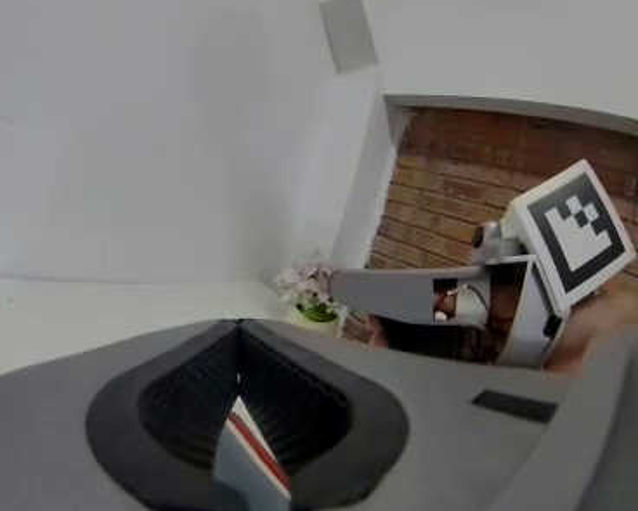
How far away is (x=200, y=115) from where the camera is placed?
18.90 inches

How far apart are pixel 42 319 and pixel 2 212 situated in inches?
8.52

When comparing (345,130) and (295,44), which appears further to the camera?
(345,130)

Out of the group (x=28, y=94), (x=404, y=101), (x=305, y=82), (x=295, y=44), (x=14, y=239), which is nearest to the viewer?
(x=28, y=94)

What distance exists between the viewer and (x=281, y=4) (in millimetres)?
508

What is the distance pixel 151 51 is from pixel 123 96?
0.114 metres

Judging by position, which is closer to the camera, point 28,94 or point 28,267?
point 28,94

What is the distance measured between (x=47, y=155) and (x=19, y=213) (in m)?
0.128

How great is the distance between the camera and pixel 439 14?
0.605m

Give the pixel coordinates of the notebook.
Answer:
(264, 504)

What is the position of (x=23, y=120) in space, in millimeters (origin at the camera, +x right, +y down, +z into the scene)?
(-490, -201, 216)

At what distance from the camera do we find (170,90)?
0.404 meters

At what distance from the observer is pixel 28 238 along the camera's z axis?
302 millimetres

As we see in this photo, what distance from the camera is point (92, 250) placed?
0.415 m

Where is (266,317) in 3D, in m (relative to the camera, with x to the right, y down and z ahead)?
(-0.123, 0.155, 0.646)

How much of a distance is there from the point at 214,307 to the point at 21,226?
0.448m

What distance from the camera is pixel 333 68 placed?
0.757m

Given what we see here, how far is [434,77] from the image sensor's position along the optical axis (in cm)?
65.6
